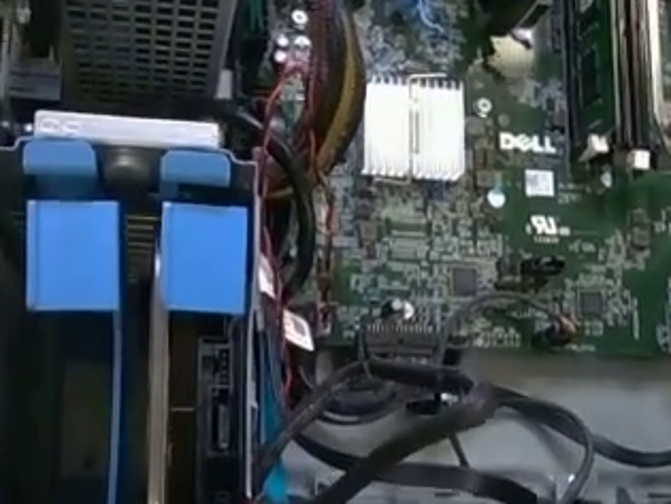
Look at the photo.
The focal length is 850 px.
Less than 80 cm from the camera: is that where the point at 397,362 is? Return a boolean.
true
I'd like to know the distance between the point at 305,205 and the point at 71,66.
about 9 cm
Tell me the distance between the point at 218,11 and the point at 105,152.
about 7 cm
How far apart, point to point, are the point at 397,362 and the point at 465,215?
about 7 cm
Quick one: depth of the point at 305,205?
about 28 cm
